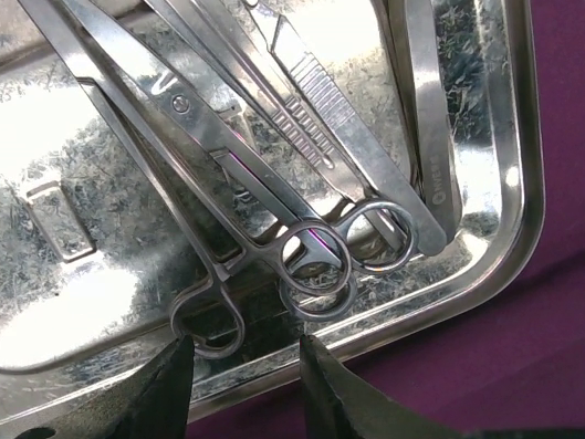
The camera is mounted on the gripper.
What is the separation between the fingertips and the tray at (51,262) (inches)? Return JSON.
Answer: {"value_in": 2.7}
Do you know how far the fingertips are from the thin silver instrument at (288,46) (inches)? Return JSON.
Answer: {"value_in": 3.7}
